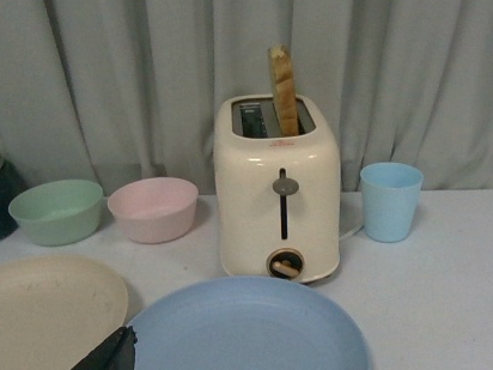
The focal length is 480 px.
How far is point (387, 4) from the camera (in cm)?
57.7
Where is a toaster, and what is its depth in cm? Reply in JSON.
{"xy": [278, 183], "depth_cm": 44.4}
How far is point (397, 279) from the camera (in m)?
0.542
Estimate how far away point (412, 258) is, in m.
0.578
